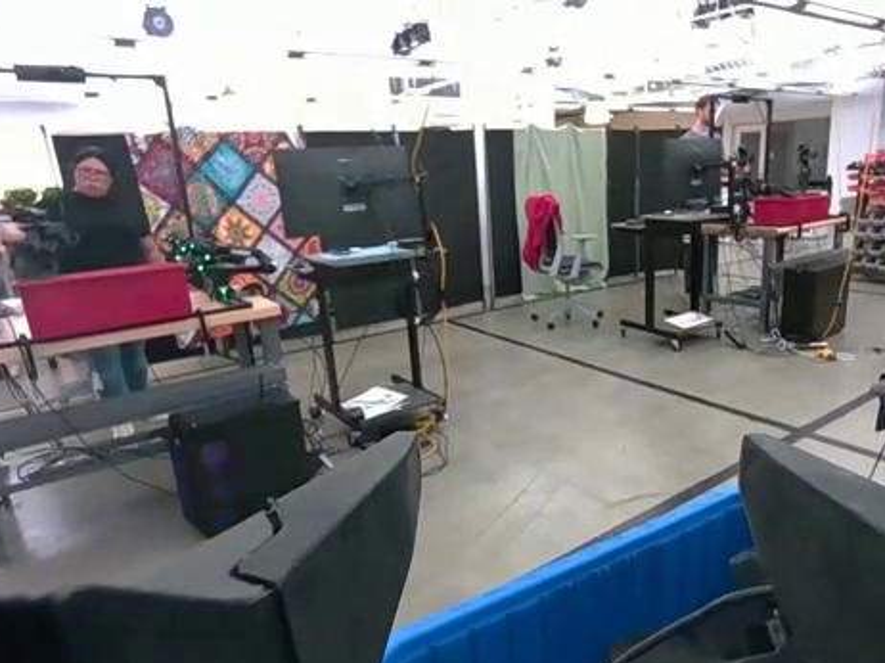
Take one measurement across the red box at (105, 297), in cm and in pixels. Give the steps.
True size ≈ 23.0 cm
Endpoints: (101, 270), (110, 330)
Size in the image = √((110 - 101)² + (330 - 270)²) = 61 px
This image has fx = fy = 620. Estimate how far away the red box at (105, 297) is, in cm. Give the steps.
Distance from the camera = focal length × true size / size in the image = 620 × 23.0 / 61 = 233.8 cm
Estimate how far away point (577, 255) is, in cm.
525.6
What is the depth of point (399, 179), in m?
3.21
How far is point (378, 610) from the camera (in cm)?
8.5
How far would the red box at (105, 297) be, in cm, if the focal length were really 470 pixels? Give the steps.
Distance from the camera = focal length × true size / size in the image = 470 × 23.0 / 61 = 177.2 cm
